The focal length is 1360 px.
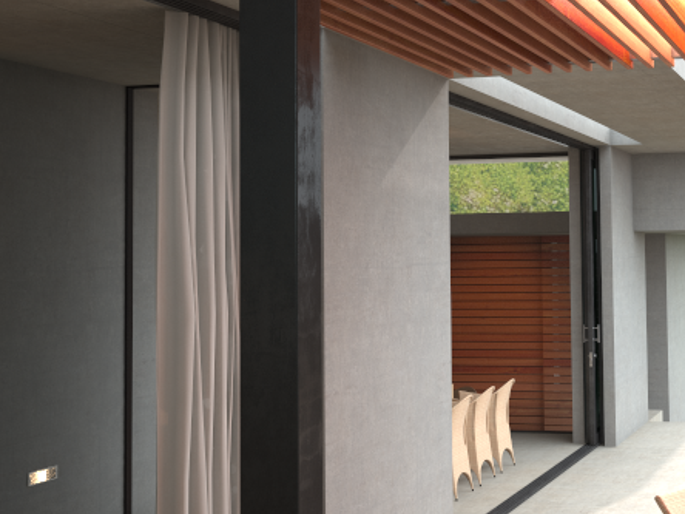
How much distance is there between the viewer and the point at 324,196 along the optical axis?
701cm

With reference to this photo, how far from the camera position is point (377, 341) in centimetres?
772

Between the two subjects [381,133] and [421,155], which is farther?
[421,155]

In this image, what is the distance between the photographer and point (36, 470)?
27.9 feet

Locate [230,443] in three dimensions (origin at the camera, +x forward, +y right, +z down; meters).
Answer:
(6.91, -0.54, 0.91)

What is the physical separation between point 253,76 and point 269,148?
15cm

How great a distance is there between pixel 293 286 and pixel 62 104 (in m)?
6.34

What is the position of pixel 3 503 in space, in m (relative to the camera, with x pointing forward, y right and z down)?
(8.20, -1.92, 1.40)

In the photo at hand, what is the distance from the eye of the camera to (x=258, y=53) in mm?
2709

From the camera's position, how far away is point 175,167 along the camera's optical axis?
6445mm

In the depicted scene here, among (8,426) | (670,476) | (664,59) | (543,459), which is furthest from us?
(543,459)

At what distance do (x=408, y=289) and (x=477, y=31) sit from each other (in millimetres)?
2595

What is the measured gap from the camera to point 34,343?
8.47 m

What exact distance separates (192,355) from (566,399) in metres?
13.6

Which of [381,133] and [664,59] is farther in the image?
[381,133]

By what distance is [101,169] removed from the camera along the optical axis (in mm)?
9145

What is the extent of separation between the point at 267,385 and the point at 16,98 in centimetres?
597

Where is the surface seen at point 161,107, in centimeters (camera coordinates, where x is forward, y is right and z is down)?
(642, -83, -70)

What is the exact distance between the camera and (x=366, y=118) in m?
7.58

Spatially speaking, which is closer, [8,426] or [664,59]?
[664,59]

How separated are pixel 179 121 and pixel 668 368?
13.4 metres

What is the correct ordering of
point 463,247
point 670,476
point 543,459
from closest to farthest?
point 670,476 → point 543,459 → point 463,247

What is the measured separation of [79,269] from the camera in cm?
891
